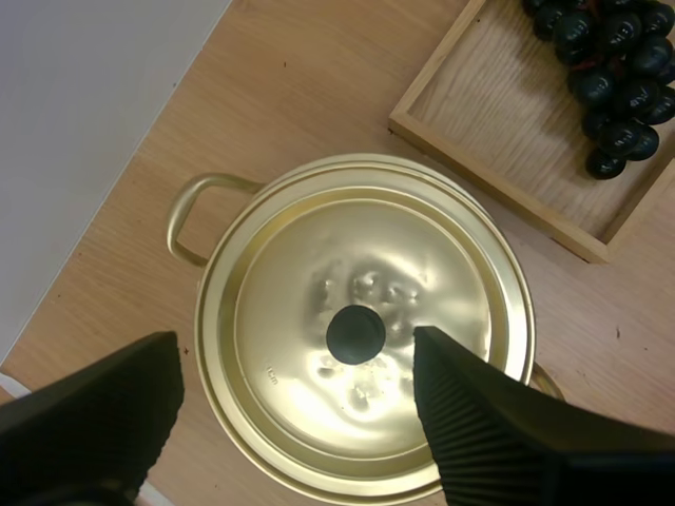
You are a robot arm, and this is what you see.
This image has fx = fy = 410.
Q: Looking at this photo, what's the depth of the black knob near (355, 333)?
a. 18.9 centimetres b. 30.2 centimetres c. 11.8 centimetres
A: a
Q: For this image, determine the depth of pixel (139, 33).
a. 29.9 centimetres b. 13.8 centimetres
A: a
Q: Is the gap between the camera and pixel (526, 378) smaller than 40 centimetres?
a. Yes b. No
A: a
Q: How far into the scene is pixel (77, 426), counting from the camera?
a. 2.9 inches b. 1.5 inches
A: a
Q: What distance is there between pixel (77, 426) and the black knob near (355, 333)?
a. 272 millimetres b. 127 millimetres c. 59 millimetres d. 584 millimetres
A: b
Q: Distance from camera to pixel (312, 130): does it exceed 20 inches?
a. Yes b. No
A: b
